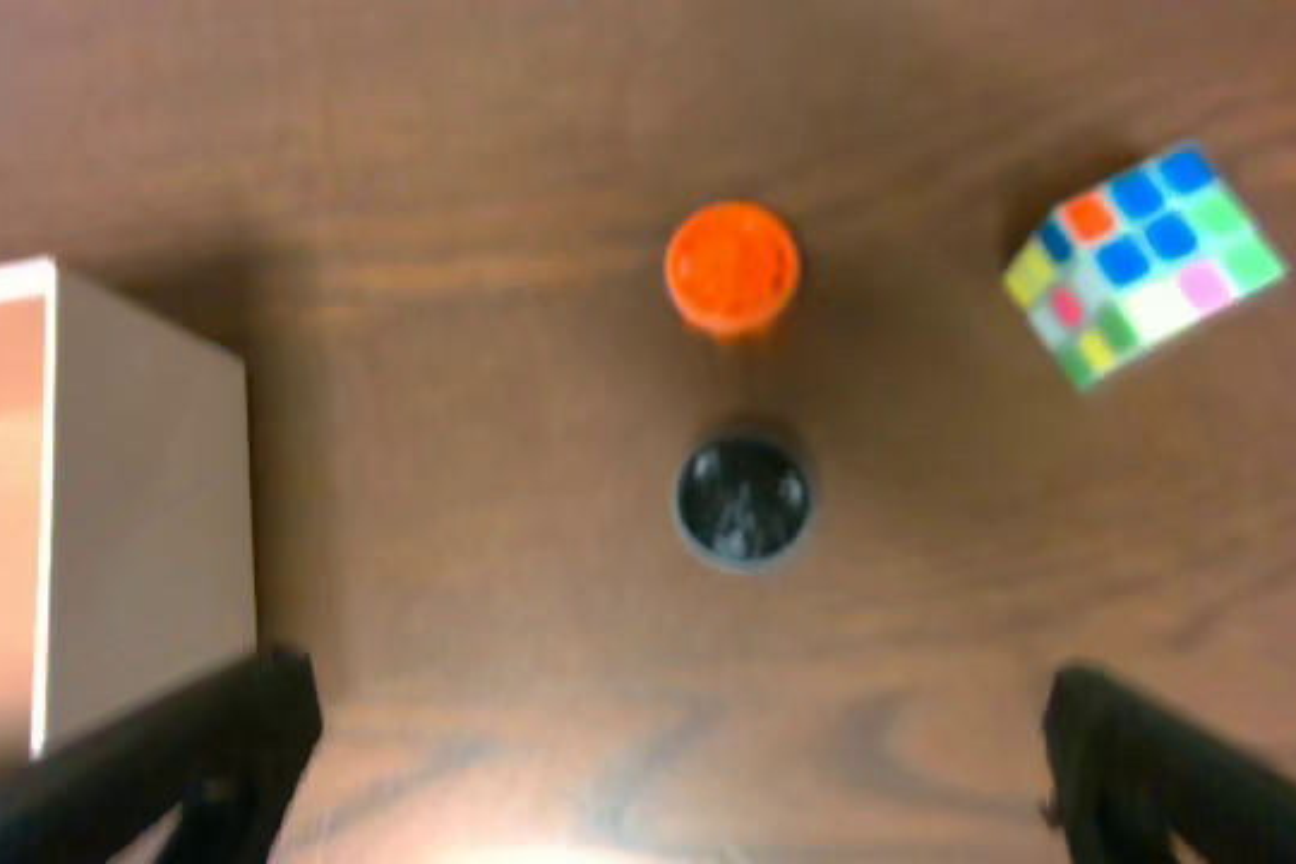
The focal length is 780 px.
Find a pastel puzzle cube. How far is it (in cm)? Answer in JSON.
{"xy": [1148, 253], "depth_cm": 26.2}
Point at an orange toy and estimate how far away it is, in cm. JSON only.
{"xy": [733, 253], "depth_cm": 30.7}
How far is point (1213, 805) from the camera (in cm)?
6.6
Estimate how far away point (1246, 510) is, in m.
0.294
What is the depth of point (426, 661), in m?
0.301
